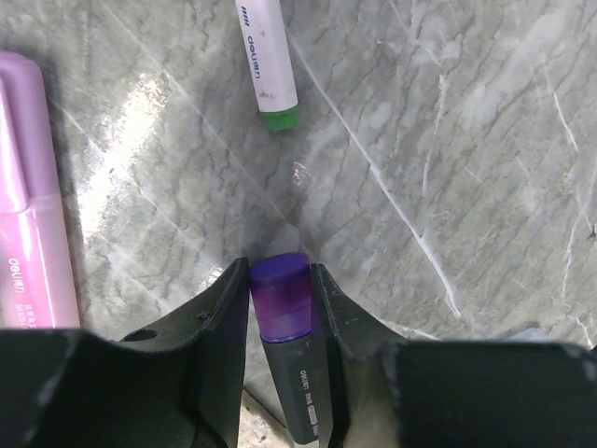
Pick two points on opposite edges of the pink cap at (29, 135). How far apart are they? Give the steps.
Actual size ≈ 4.0 cm
Endpoints: (29, 60), (29, 198)
Size in pixels = 198 - 60 = 138 px
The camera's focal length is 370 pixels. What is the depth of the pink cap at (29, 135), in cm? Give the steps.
Distance from the camera = focal length * actual size / size in pixels = 370 * 4.0 / 138 = 10.7 cm
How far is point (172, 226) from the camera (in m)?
0.140
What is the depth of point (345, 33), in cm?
12.1
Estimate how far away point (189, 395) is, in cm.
6.1
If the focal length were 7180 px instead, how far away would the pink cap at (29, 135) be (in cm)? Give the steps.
Distance from the camera = focal length * actual size / size in pixels = 7180 * 4.0 / 138 = 208.1 cm
